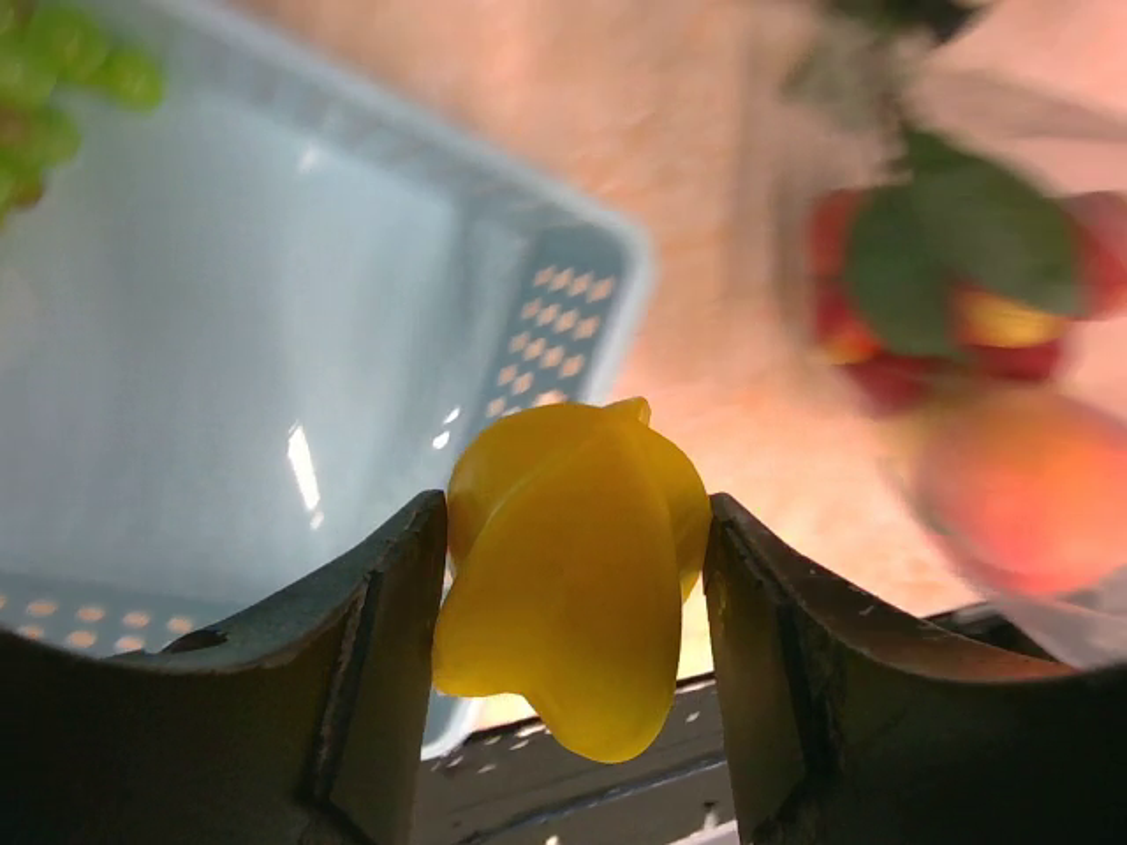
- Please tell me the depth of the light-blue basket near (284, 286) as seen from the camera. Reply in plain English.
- The camera sees the light-blue basket near (284, 286) at a depth of 26.5 cm.
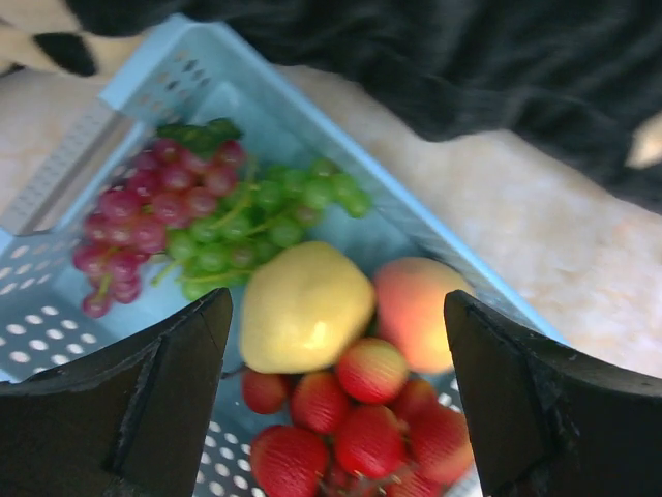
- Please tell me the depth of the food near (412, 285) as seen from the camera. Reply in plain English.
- The camera sees the food near (412, 285) at a depth of 24.3 cm.
